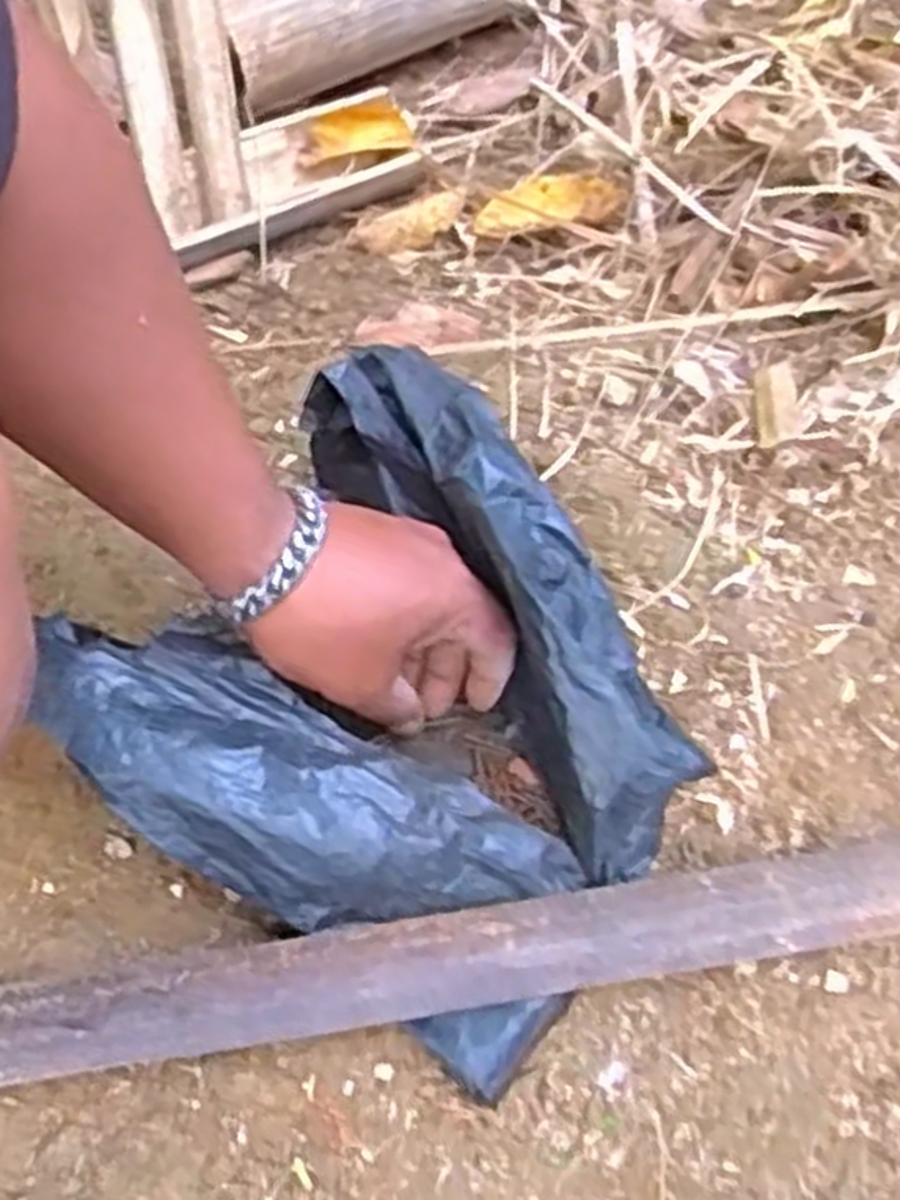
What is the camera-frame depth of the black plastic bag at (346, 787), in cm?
48.2
